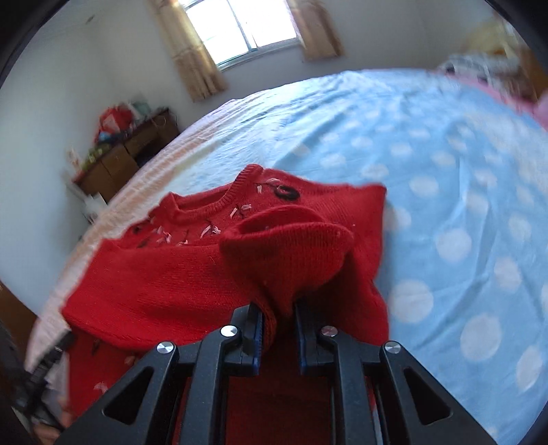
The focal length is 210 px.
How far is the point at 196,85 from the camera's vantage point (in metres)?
1.56

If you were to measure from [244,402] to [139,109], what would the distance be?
2.71 m

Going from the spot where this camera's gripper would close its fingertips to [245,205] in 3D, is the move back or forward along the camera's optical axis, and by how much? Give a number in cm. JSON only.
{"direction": "forward", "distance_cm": 8.5}

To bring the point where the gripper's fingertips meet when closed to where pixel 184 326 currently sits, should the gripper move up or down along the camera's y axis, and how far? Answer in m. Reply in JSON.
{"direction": "down", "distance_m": 0.024}

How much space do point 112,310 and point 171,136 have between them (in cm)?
229.1

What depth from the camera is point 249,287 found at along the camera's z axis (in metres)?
0.09

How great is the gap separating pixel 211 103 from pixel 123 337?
2.27 meters

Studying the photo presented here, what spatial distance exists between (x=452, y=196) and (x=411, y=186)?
0.04 meters

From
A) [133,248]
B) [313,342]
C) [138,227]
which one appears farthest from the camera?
[138,227]

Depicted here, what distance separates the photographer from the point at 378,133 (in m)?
0.25

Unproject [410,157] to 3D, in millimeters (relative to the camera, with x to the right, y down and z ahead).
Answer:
(151, -89, 191)

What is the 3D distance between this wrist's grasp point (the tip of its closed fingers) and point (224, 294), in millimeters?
35

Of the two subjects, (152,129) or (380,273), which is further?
(152,129)

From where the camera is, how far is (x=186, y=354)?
65mm

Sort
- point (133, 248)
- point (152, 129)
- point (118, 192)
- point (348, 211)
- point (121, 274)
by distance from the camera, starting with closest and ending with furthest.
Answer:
point (348, 211), point (121, 274), point (133, 248), point (118, 192), point (152, 129)

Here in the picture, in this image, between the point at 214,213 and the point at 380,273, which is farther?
the point at 214,213

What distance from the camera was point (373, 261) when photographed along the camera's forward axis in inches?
4.83

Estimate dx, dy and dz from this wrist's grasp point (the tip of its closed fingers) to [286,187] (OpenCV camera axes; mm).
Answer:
(9, -85, 75)

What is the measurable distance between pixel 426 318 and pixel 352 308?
0.05m

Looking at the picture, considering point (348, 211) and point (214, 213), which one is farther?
point (214, 213)

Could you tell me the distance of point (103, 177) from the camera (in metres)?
1.21

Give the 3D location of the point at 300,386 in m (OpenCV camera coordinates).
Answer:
(0.012, 0.076, 0.087)

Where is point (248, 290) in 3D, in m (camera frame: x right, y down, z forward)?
(-0.013, 0.025, 0.094)

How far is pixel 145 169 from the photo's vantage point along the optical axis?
535 millimetres

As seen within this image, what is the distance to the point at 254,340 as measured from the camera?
0.241ft

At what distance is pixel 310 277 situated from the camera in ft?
0.30

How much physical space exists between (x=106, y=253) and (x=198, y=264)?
0.22m
